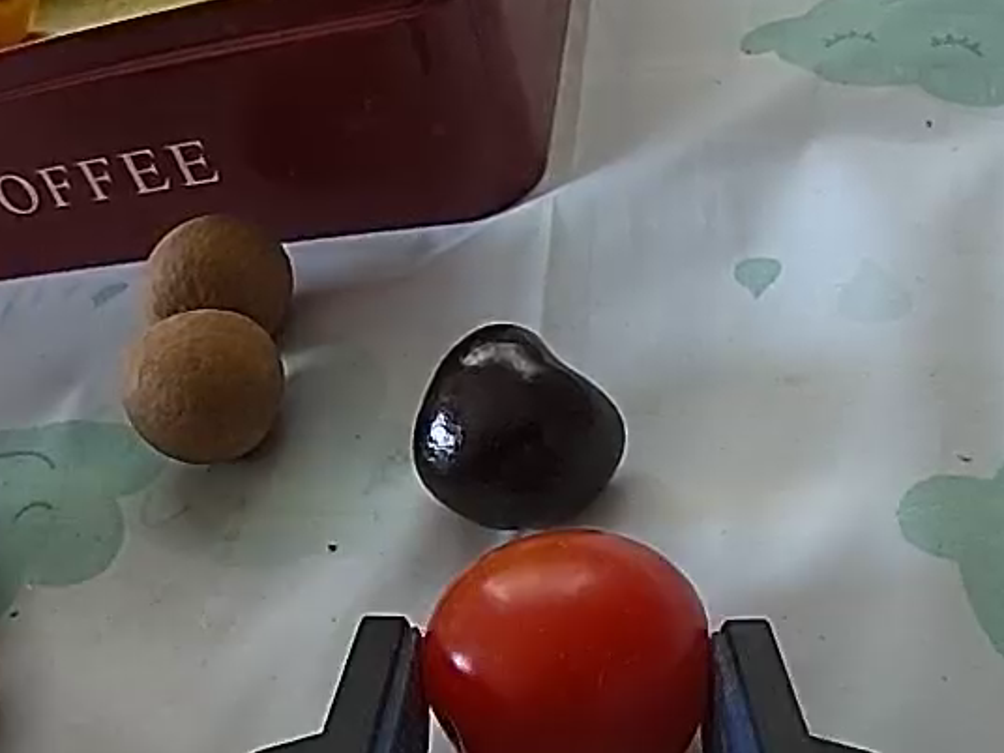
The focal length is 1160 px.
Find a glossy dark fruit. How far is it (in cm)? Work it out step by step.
Location: (512, 433)
Opposite edges: (435, 374), (591, 503)
Apparent span = sqrt((591 - 435)^2 + (503 - 374)^2) = 202 px
Physical span ≈ 2.6 cm
Depth = focal length * physical span / apparent span = 1160 * 2.6 / 202 = 14.9 cm
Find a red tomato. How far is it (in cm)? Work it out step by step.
Location: (564, 654)
Opposite edges: (451, 739), (695, 595)
Apparent span = sqrt((695 - 451)^2 + (739 - 595)^2) = 283 px
Physical span ≈ 2.9 cm
Depth = focal length * physical span / apparent span = 1160 * 2.9 / 283 = 11.9 cm
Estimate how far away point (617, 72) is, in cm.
22.7
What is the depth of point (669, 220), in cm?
19.2
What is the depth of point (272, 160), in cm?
19.8
